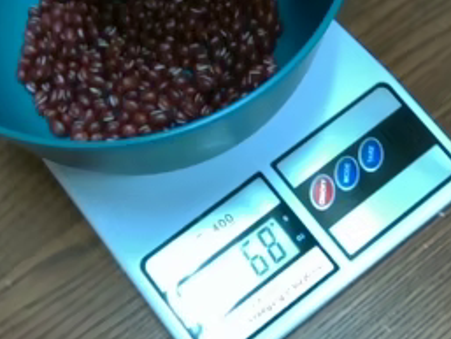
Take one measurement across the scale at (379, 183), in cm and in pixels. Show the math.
True span ≈ 15.2 cm
Edges: (130, 278), (398, 83)
Apparent span = √((398 − 130)² + (278 − 83)²) = 331 px
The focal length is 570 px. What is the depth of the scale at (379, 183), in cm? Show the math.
Depth = focal length × true span / apparent span = 570 × 15.2 / 331 = 26.2 cm
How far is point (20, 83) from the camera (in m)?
0.253
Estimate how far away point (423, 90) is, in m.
0.288
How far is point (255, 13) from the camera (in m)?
0.253
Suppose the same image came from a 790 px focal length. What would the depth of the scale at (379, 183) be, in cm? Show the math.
Depth = focal length × true span / apparent span = 790 × 15.2 / 331 = 36.3 cm
